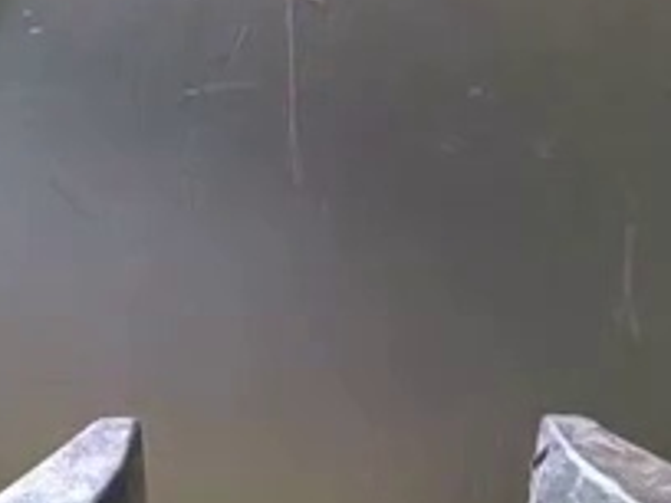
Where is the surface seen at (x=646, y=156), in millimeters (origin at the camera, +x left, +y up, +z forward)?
(-78, 24, 276)

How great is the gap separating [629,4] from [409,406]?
0.119 meters

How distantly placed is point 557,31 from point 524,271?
2.58 inches

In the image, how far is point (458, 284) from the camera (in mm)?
280

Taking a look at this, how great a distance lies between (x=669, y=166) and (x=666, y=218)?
0.014m

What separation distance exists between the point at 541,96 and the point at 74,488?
223 millimetres

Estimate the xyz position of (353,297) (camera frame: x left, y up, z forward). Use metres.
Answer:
(-0.004, -0.012, 0.286)

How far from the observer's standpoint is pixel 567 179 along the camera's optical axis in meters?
0.280

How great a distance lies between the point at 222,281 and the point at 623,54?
0.122m

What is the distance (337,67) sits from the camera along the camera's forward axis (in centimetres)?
30.3

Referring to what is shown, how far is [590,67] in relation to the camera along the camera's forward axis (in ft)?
0.935

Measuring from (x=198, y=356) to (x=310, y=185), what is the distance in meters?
0.056

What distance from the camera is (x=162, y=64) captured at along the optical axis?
31.7 centimetres

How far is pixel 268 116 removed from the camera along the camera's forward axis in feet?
0.998

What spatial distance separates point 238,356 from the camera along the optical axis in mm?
290

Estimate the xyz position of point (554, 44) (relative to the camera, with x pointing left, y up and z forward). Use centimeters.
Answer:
(-5.7, 5.5, 28.9)

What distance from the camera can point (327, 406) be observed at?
0.922 ft

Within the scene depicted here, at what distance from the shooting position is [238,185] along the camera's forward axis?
0.990ft
